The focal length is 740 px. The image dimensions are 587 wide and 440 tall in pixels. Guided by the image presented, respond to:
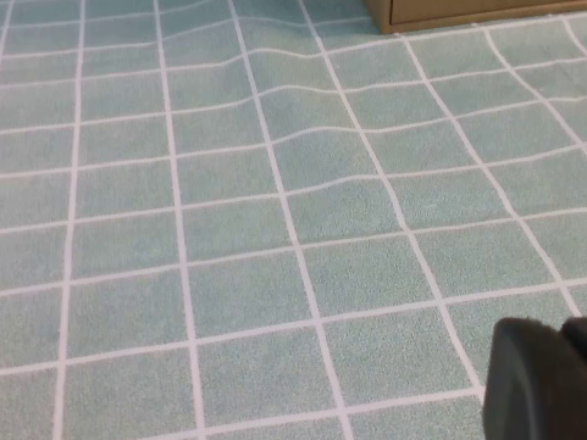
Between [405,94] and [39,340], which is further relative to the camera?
[405,94]

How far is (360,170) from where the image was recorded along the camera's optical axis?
0.338m

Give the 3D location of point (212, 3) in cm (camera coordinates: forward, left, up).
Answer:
(46.1, 5.0, 13.5)

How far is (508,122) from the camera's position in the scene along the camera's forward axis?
35.9cm

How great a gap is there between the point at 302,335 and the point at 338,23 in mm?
229

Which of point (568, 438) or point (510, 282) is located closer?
point (568, 438)

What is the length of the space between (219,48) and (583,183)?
210 millimetres

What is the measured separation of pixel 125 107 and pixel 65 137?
35 millimetres

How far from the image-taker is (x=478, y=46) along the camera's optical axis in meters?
0.411

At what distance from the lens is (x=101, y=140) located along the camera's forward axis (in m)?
0.362

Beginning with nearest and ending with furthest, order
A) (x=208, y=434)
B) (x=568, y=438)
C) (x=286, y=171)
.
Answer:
1. (x=568, y=438)
2. (x=208, y=434)
3. (x=286, y=171)

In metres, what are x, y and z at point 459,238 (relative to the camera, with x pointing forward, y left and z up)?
(0.304, -0.067, -0.007)

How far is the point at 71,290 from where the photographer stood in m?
0.292

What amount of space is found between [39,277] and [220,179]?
3.52 inches

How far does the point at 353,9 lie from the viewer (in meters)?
0.450

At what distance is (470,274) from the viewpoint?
290 mm

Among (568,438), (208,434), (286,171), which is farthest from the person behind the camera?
(286,171)

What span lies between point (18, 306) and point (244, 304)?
0.088 meters

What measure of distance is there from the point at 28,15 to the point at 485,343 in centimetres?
34.9

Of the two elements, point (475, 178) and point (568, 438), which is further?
point (475, 178)

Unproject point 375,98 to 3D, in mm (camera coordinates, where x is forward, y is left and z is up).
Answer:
(380, -42, 62)

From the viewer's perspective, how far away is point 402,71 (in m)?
0.397

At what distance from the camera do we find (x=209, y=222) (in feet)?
1.039
